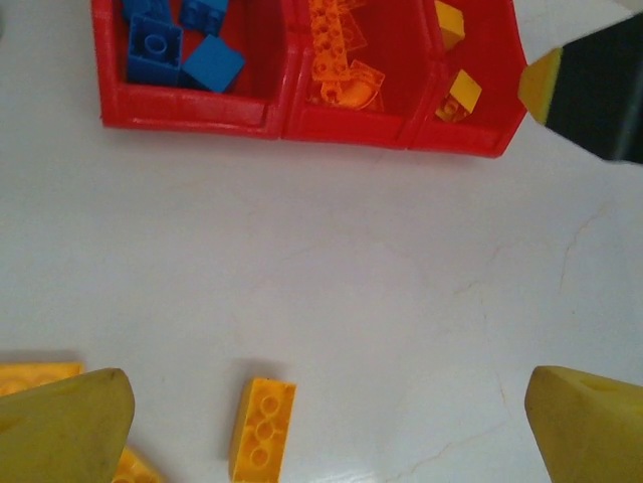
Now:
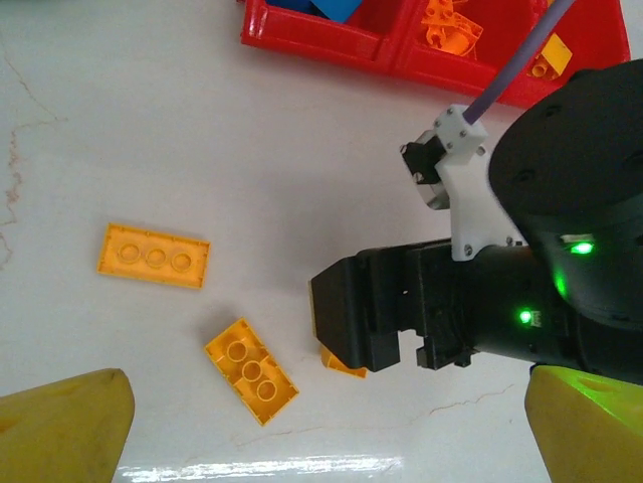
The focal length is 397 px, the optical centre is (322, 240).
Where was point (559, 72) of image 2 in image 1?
[469, 110]
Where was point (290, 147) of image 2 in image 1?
[179, 230]
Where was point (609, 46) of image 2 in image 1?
[514, 82]
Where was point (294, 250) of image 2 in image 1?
[192, 347]
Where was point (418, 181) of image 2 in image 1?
moved
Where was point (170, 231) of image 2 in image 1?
[35, 354]
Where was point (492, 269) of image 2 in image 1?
moved
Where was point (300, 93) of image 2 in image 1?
[187, 167]
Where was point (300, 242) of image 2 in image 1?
[198, 336]
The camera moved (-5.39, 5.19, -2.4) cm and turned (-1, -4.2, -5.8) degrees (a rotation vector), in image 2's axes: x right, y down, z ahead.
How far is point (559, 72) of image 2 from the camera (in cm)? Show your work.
Same point in image 1: (469, 110)
Lens distortion: small
With the camera's turn undone = (469, 110) rotated by (1, 4.2, 5.8) degrees = (517, 116)
Disparity in y = 116 - 72 = 44 px
Pixels from centre = 116 - 240 = -124 px
Depth = (focal length · move down - pixels from centre · move ahead) / disparity = (397 · 5.19 - (-124) · (-2.4)) / 44 = (2060.43 - 297.6) / 44 = 1762.83 / 44 = 40.1 cm
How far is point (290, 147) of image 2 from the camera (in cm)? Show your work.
Same point in image 1: (179, 230)
Lens distortion: small
With the camera's turn undone = (179, 230) rotated by (1, 4.2, 5.8) degrees = (213, 211)
Disparity in x = 213 - 290 = -77 px
Pixels from centre = 213 - 322 = -109 px
Depth = (focal length · move right - pixels from centre · move ahead) / disparity = (397 · (-5.39) - (-109) · (-2.4)) / (-77) = (-2139.83 - 261.6) / (-77) = -2401.43 / (-77) = 31.2 cm
